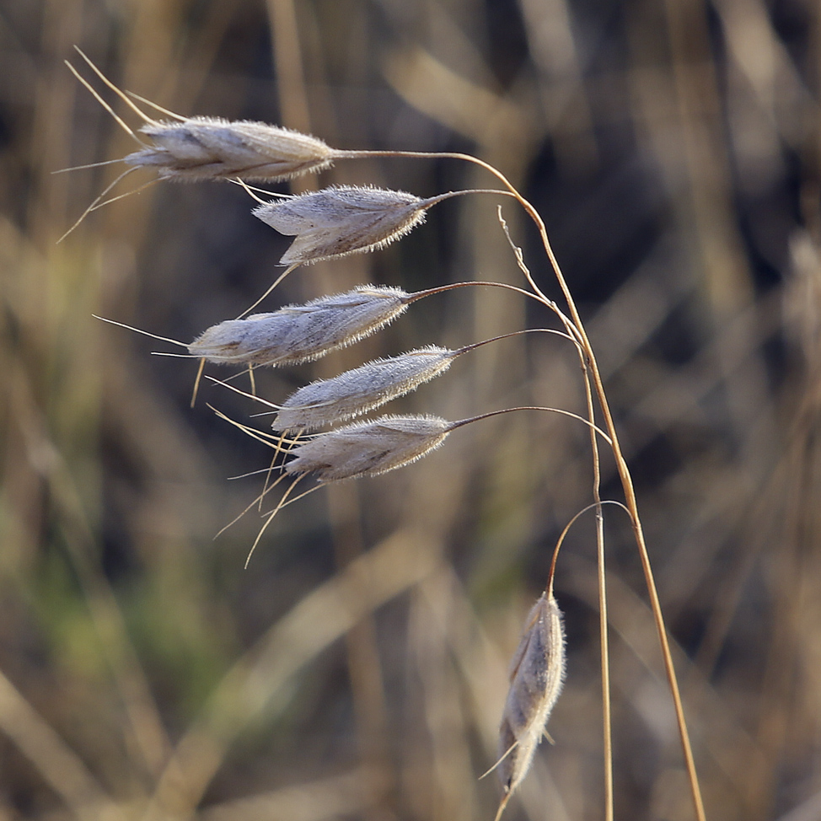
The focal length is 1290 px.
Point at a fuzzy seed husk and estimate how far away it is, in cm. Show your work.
Position in the image: (302, 329)
Edges: (193, 355), (410, 301)
Size in the image = sqrt((410 - 193)^2 + (355 - 301)^2) = 224 px
Actual size ≈ 1.9 cm
Depth = focal length * actual size / size in the image = 1290 * 1.9 / 224 = 10.9 cm
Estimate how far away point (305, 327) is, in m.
0.110
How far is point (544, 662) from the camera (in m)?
0.113
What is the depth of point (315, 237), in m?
0.109
